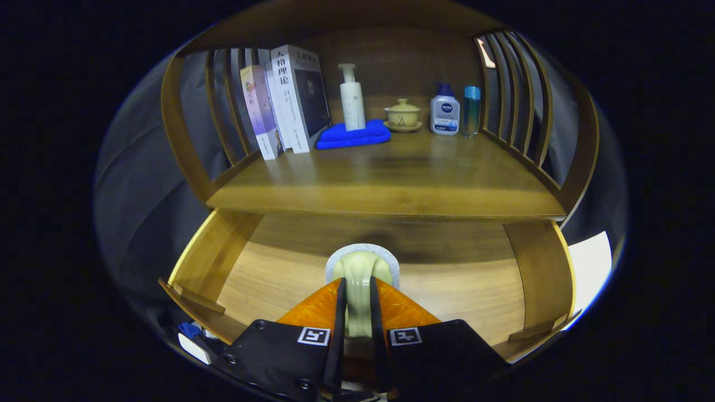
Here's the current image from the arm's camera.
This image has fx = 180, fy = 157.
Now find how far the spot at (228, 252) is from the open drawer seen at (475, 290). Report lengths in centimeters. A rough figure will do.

about 40 cm

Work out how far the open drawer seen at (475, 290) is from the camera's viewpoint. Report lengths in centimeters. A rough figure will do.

about 19 cm

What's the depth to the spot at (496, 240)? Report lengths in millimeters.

about 248 mm

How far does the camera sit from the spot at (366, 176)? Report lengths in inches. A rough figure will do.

about 9 in

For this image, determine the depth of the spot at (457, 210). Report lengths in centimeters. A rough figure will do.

about 15 cm

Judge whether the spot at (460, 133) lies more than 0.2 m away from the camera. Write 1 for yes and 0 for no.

1

